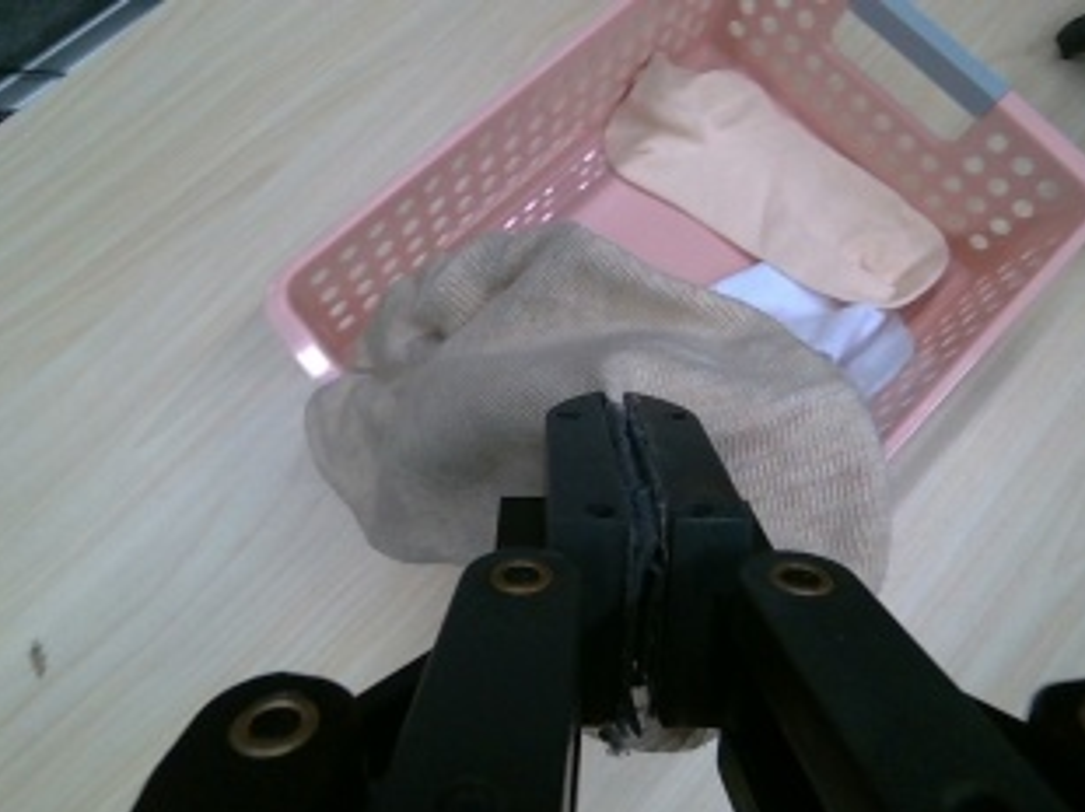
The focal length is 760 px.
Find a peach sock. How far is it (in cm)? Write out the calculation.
Position in the image: (778, 173)
Edge pixels: (632, 96), (939, 279)
Span in pixels = sqrt((939 - 632)^2 + (279 - 96)^2) = 357 px
True span: about 17.8 cm
Depth = focal length * true span / span in pixels = 760 * 17.8 / 357 = 37.9 cm
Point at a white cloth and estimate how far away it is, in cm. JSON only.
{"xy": [831, 323], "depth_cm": 35.4}
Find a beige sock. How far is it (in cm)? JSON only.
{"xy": [579, 383], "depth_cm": 13.2}
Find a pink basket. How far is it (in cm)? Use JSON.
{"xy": [334, 278], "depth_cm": 30.9}
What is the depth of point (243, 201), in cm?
38.1
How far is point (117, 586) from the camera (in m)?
0.34
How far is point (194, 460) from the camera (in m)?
0.35
